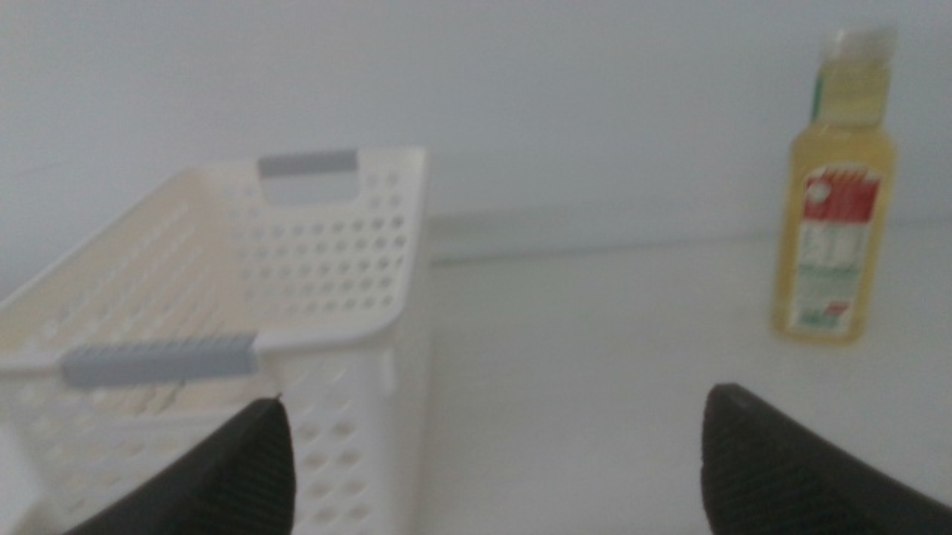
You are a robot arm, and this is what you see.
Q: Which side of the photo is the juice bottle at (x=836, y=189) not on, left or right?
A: left
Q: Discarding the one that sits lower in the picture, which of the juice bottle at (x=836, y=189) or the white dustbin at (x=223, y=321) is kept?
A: the juice bottle
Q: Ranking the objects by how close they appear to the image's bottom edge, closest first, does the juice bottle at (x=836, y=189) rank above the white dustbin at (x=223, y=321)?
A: no
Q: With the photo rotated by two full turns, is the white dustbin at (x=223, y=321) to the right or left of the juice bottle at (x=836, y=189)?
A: left
